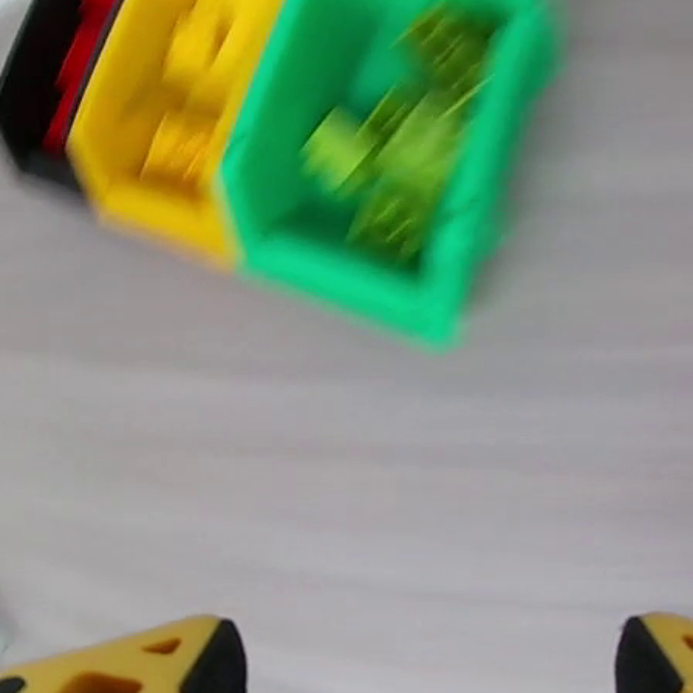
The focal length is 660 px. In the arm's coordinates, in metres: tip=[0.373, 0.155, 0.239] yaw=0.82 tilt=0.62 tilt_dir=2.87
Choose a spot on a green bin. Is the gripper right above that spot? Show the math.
Green bin: at (337, 271)
Spot straight below the gripper: (591, 463)
Gap right in the image ≈ -0.108 m
Gap up in the image ≈ 0.089 m
Image right, in the arm's axes = (cos(yaw), sin(yaw)) = (cos(0.82), sin(0.82)) = (0.682, 0.731)
Image up, in the arm's axes = (-sin(yaw), cos(yaw)) = (-0.731, 0.682)
Move = gap right × image right + gap up × image up = -0.108 × (0.682, 0.731) + 0.089 × (-0.731, 0.682) = (-0.139, -0.018) m
Target = tip + move = (0.373, 0.155) + (-0.139, -0.018) = (0.234, 0.137) m
Length of the move = √((-0.139)² + (-0.018)²) = 0.140 m
Lined up (within 0.02 m)? 0.140 ≥ 0.02, so no
